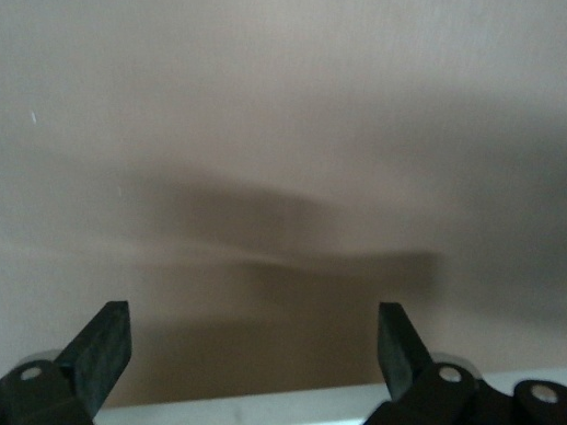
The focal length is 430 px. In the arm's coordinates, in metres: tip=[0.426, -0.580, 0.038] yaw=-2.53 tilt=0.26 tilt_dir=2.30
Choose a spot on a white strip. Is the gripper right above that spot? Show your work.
White strip: at (254, 410)
Spot straight below the gripper: (256, 264)
Gap right in the picture ≈ 0.001 m
Gap up in the picture ≈ -0.006 m
Picture right, in the arm's axes = (cos(yaw), sin(yaw)) = (cos(-2.53), sin(-2.53)) = (-0.819, -0.574)
Picture up, in the arm's axes = (-sin(yaw), cos(yaw)) = (0.574, -0.819)
Move = gap right × picture right + gap up × picture up = 0.001 × (-0.819, -0.574) + (-0.006) × (0.574, -0.819) = (-0.004, 0.004) m
Target = tip + move = (0.426, -0.580) + (-0.004, 0.004) = (0.422, -0.576) m
Length of the move = √((-0.004)² + 0.004²) = 0.006 m
Lined up (within 0.02 m)? 0.006 < 0.02, so yes
